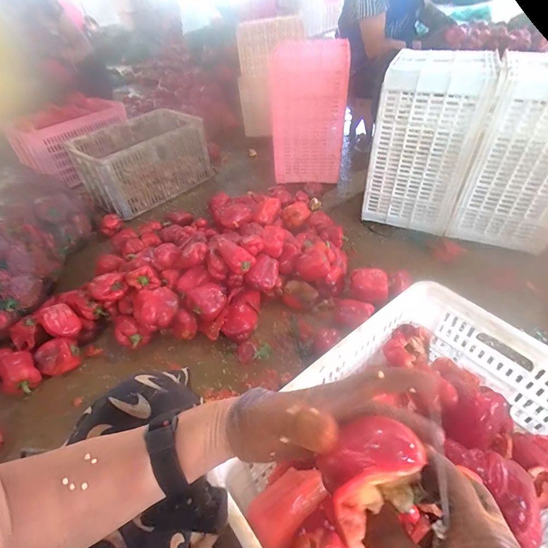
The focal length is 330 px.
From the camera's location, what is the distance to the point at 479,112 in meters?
0.895

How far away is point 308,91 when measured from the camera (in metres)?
1.224

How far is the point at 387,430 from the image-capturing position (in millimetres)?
248

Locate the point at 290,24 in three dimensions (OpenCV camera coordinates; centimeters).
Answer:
(8.4, -129.4, 168.9)

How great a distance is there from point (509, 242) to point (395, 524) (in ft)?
3.662

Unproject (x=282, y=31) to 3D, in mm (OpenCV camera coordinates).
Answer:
(44, -1258, 1691)

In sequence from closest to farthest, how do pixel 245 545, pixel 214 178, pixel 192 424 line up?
pixel 192 424
pixel 245 545
pixel 214 178

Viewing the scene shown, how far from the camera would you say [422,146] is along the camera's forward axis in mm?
1005

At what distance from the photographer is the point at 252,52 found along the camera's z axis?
1.741m

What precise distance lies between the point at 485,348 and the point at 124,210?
4.345 feet

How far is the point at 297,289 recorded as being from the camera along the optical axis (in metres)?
0.956

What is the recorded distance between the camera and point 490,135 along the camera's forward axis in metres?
0.916

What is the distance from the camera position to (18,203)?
1063mm

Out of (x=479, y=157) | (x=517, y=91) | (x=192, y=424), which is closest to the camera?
(x=192, y=424)

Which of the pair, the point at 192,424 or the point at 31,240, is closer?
the point at 192,424

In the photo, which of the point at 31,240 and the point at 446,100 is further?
the point at 31,240

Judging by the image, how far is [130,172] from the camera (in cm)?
129.6

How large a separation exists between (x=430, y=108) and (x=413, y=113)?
45mm

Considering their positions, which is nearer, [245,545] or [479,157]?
[245,545]

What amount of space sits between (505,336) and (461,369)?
123mm

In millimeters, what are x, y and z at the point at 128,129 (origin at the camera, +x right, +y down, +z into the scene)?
(-689, -681, 1541)

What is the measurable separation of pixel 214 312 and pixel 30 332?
1.582 ft

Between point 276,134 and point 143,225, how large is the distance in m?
0.644
